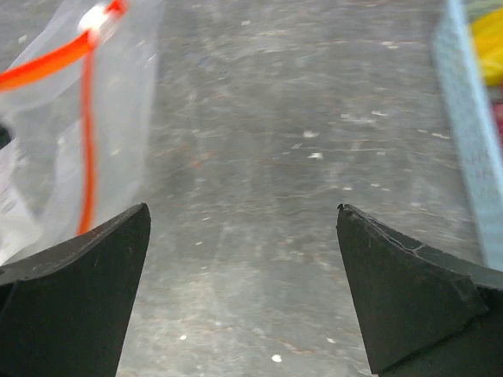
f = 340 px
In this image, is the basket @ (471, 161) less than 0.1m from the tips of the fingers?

no

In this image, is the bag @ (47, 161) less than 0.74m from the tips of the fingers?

yes

